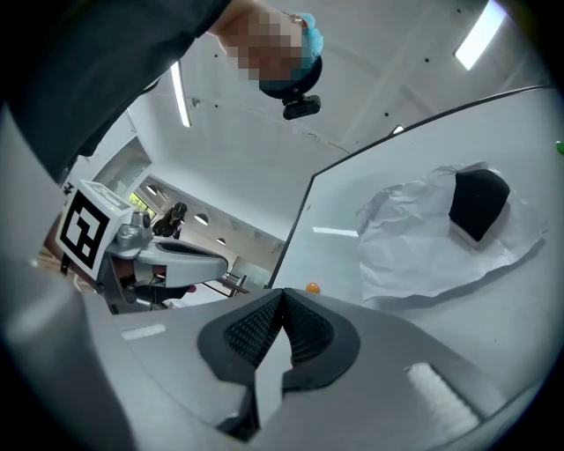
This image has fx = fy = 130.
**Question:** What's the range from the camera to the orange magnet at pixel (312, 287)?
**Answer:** 0.8 feet

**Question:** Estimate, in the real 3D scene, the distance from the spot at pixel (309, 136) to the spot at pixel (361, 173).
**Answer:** 5.5 feet

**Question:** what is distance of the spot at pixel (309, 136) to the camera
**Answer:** 5.3 feet

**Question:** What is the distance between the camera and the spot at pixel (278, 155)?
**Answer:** 9.1 feet

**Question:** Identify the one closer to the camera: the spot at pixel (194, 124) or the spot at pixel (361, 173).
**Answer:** the spot at pixel (361, 173)

